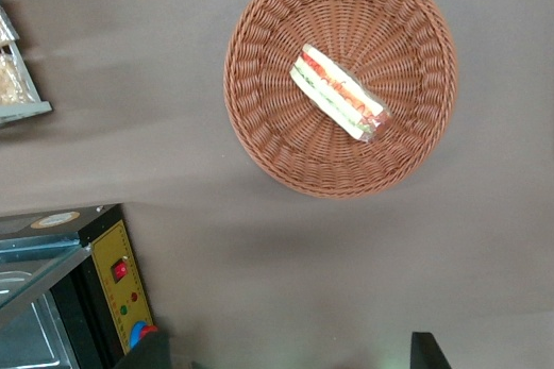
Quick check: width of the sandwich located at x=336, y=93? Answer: 0.050 m.
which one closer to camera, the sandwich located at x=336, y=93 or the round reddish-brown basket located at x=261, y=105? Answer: The sandwich.
